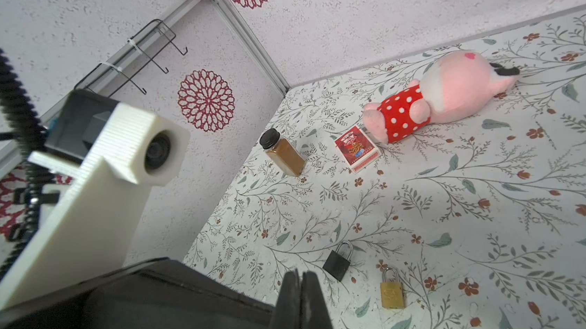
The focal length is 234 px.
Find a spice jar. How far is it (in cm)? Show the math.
Location: (282, 155)
Edges: (263, 133), (300, 173)
Size in the image = sqrt((300 - 263)^2 + (173 - 133)^2) = 54 px
Physical size ≈ 11.5 cm
Distance from the camera = focal length * physical size / size in the image = 234 * 11.5 / 54 = 49.8 cm
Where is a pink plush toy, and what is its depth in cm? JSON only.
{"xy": [440, 94], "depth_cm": 32.2}
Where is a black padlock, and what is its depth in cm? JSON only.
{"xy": [339, 262], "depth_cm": 32.9}
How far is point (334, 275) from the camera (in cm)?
32.0
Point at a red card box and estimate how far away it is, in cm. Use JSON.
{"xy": [357, 149], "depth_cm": 42.7}
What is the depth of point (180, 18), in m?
0.629
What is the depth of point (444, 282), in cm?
25.7
